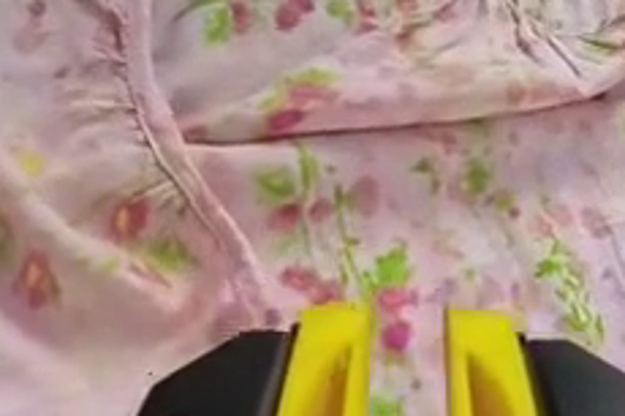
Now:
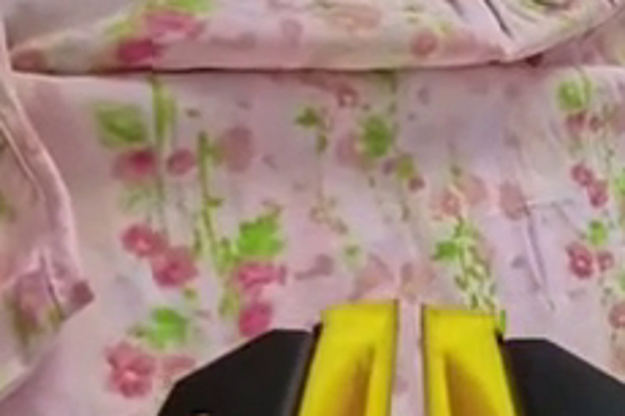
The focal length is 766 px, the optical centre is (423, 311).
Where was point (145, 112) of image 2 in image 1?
[293, 171]
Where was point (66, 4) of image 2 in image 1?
[214, 85]
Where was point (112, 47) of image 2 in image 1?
[265, 118]
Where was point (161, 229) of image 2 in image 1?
[311, 267]
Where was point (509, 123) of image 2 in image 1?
[585, 155]
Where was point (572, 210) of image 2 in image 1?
out of view
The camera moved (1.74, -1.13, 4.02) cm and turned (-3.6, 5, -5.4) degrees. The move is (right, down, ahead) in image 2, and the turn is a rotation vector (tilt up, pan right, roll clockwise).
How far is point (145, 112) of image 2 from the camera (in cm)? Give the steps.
Match in image 1: (293, 171)
Lens distortion: too large to triangulate
Depth ≈ 19.1 cm
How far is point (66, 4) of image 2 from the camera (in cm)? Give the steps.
Match in image 1: (214, 85)
Lens distortion: too large to triangulate
Depth ≈ 18.9 cm
